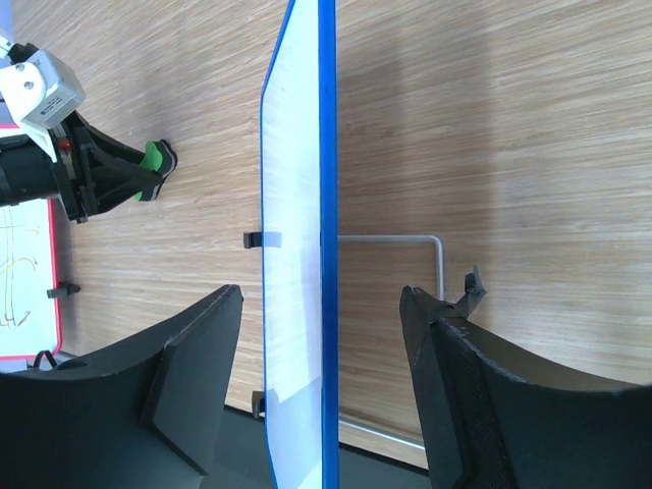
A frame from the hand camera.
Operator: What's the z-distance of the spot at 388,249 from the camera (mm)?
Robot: 292 millimetres.
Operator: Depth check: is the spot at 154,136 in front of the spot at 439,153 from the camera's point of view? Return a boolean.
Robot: False
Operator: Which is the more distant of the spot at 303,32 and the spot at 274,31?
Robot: The spot at 274,31.
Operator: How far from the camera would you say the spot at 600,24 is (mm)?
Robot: 210 millimetres.
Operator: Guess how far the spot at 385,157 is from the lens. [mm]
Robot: 288 millimetres.
